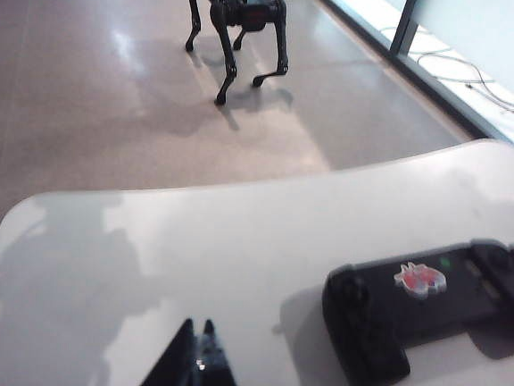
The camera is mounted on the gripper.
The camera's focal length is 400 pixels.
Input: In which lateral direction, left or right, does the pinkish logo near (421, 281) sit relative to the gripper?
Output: Looks like right.
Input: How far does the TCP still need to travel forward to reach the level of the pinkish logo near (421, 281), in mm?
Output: Approx. 237 mm.
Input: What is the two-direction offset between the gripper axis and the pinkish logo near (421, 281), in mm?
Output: You'd move 190 mm to the right and 209 mm down.
